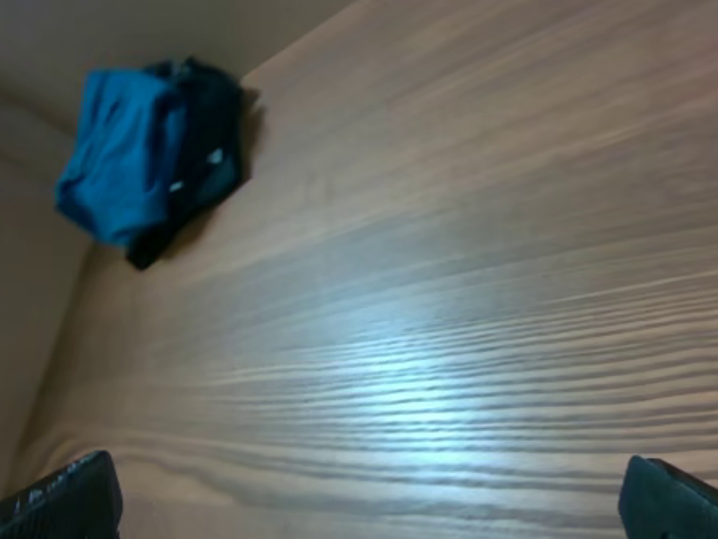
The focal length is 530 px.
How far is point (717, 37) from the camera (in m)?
0.365
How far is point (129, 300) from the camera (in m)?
0.803
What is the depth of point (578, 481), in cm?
31.4
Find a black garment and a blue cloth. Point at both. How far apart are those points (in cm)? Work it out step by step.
Black garment: pixel (210, 167), depth: about 73.0 cm
Blue cloth: pixel (116, 178), depth: about 72.0 cm
Difference in the image plane: about 12.8 cm
Depth difference = 73.0 - 72.0 = 1.0 cm
Total distance = sqrt(difference in the image plane^2 + depth difference^2) = sqrt(12.8^2 + 1.0^2) = 12.8 cm
